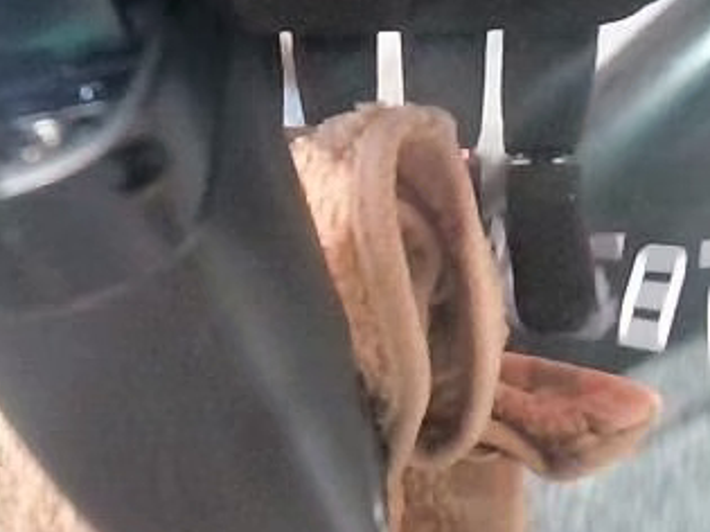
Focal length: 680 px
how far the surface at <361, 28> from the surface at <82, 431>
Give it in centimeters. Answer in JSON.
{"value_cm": 4.8}
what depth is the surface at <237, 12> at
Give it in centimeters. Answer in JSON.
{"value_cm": 6.5}
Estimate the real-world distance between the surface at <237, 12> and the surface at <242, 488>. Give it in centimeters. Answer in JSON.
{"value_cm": 4.7}
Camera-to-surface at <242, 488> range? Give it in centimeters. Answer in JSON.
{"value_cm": 7.0}
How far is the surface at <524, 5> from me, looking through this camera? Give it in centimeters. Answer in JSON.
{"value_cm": 6.7}
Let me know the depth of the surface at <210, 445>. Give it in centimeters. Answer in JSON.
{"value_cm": 6.7}
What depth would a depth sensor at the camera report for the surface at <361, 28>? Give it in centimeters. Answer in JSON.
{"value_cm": 7.0}
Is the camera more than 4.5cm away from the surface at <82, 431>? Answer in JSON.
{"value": true}
